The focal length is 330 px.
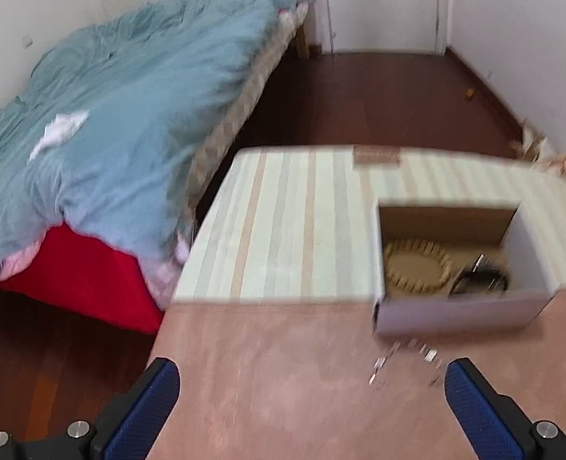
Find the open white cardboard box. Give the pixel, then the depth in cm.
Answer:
(457, 317), 26.4 cm

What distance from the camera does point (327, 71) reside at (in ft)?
6.373

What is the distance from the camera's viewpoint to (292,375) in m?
0.295

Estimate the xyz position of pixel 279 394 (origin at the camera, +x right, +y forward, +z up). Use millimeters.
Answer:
(-6, 284, -155)

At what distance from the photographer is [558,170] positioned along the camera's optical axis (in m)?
0.639

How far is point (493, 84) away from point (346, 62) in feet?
3.291

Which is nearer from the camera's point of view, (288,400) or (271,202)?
(288,400)

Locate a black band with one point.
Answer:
(481, 282)

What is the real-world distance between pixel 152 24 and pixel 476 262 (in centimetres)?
191.9

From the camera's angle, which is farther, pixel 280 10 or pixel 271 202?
pixel 280 10

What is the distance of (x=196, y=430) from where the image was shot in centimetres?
26.8

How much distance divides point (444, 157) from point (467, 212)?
0.197 metres

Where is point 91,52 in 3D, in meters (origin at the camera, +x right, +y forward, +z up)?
(-1.082, 1.409, 1.017)

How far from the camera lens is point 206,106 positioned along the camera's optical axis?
55.6 centimetres

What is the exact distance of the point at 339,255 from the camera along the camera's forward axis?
383mm

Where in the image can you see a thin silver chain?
[407, 364]

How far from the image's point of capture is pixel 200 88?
22.24 inches

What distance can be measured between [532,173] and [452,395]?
52.1cm

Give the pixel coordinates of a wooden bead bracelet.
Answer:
(417, 266)

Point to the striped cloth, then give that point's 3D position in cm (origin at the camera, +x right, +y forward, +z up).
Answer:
(287, 223), at (0.6, 43.2, 0.8)

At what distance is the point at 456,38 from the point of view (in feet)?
5.924
